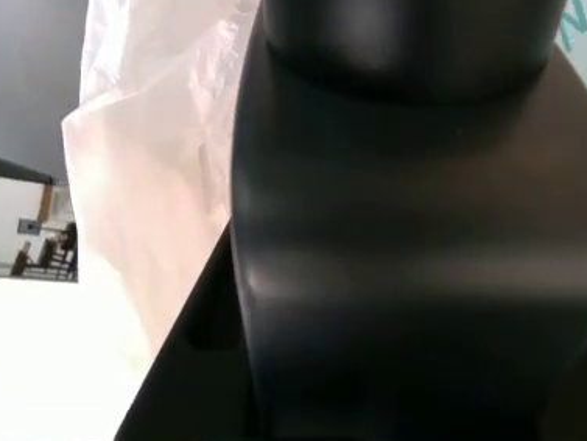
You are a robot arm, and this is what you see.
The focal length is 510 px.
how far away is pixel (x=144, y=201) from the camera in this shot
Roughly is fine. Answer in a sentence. Its depth is about 5 inches.
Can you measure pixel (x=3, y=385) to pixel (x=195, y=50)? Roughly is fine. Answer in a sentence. It comes to 124 inches.
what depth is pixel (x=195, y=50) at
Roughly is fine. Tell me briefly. Roughly 5 inches from the viewpoint.
